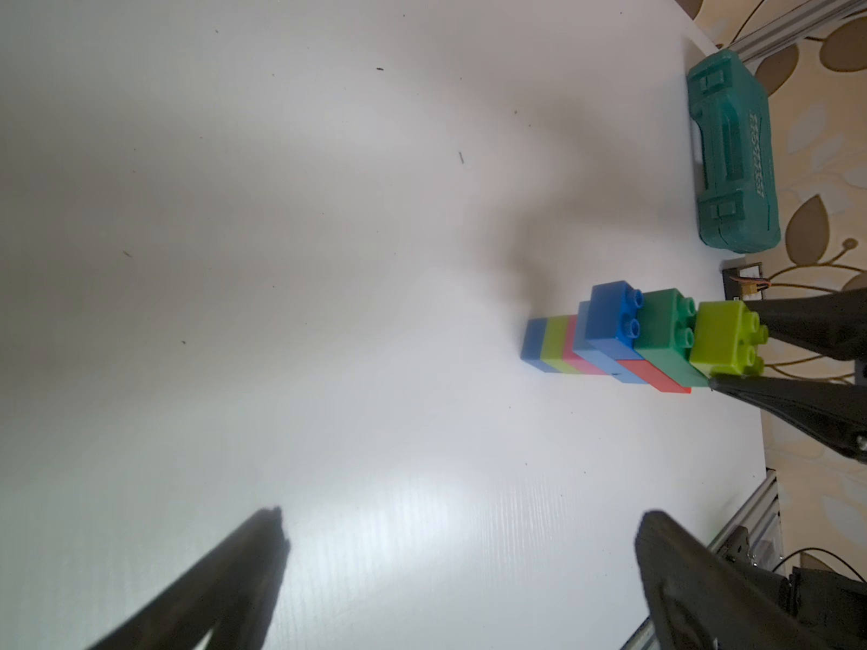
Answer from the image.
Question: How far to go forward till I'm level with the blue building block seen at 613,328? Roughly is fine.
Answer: 12 centimeters

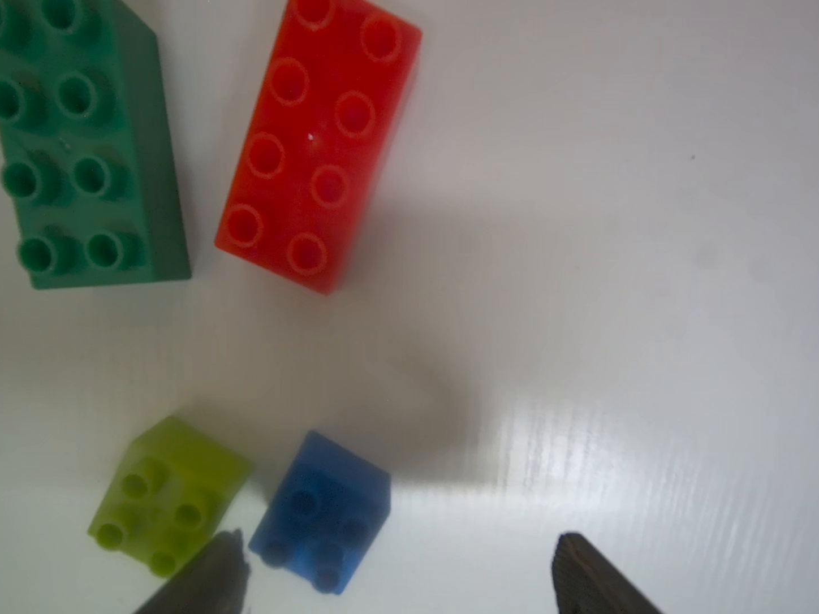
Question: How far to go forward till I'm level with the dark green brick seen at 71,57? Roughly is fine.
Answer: 5 centimeters

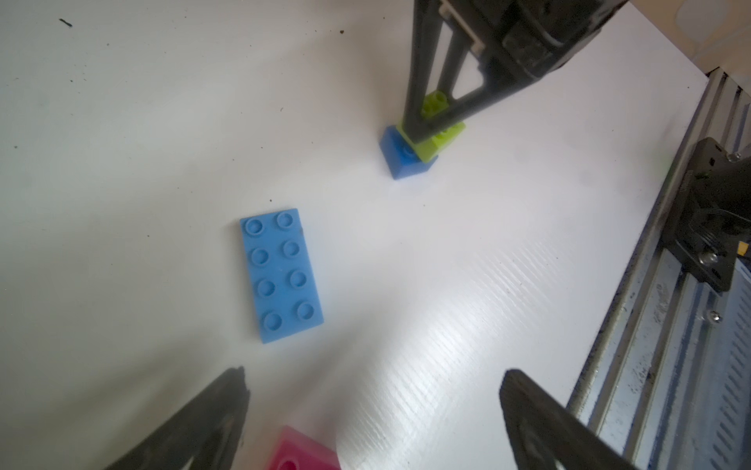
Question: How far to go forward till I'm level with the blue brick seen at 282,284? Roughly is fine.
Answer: 5 centimeters

